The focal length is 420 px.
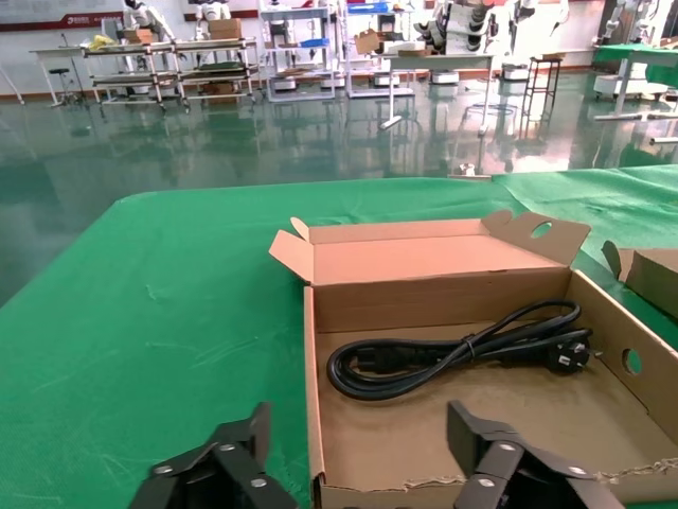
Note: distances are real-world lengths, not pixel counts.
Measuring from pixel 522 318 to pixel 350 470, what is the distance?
0.21 meters

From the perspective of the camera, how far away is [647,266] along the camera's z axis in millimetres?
403

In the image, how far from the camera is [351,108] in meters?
4.44

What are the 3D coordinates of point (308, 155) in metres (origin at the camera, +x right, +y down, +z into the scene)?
(-0.212, -0.752, 3.228)

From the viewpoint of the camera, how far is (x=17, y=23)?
4.87m

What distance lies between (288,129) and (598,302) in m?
3.78

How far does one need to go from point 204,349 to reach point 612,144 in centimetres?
366.8

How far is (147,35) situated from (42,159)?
73.74 inches

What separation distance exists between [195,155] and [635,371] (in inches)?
134.92

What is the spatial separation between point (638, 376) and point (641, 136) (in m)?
3.85

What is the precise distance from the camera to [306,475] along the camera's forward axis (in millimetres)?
269

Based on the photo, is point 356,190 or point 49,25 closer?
point 356,190

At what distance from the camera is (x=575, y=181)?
2.294 ft

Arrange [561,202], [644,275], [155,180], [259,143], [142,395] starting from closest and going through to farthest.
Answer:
1. [142,395]
2. [644,275]
3. [561,202]
4. [155,180]
5. [259,143]

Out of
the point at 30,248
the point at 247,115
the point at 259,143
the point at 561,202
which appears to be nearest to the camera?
the point at 561,202

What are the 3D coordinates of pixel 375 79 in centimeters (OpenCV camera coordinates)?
(47.7, -209.5, 500.9)

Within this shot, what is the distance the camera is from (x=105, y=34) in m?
4.61

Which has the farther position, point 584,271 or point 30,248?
point 30,248

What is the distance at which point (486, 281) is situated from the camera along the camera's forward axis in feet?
1.22

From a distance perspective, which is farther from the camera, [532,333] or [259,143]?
[259,143]

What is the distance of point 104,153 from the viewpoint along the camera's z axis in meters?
3.55

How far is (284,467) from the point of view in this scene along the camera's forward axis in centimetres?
27.5

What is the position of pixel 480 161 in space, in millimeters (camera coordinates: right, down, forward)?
(1014, -637, 2915)
